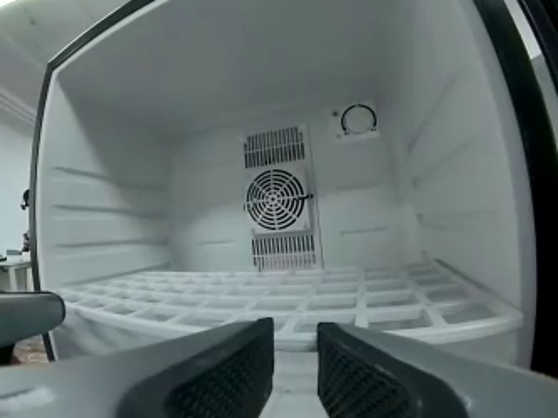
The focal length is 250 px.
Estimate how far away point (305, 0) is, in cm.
17.5
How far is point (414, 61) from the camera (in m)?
0.192
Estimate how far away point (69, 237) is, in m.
0.215
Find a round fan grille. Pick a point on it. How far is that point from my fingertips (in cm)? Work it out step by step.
Where the fingertips would meet: at (279, 317), depth ~ 10.7 cm
Round fan grille: at (274, 195), depth ~ 33.9 cm
Forward = object depth - fingertip depth = 33.9 - 10.7 = 23.2 cm
Right of the fingertips ~ -2.0 cm
Down from the fingertips ~ -5.7 cm
Total distance = sqrt(forward**2 + right**2 + down**2) = sqrt(23.2**2 + (-2.0)**2 + (-5.7)**2) = 24.0 cm
